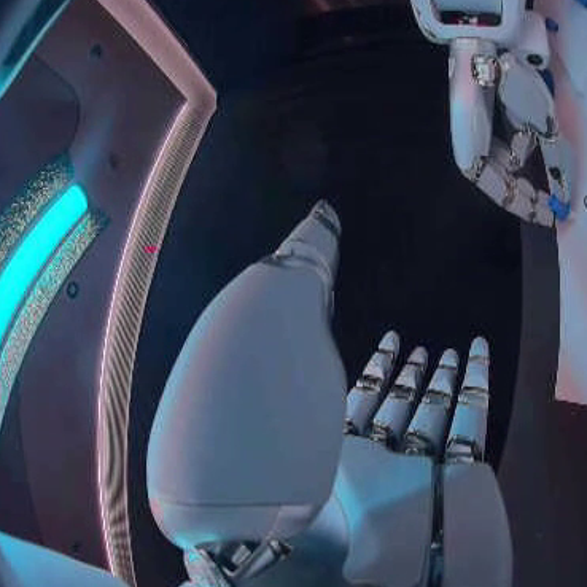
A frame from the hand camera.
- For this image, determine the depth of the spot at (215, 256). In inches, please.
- 43.1 inches
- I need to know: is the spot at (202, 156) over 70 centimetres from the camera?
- yes
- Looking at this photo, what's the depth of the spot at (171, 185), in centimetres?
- 149.2 centimetres
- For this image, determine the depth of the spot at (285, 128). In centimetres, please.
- 113.8 centimetres
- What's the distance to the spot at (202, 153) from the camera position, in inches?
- 60.8 inches
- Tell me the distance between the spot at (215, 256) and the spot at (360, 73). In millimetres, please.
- 1187 millimetres
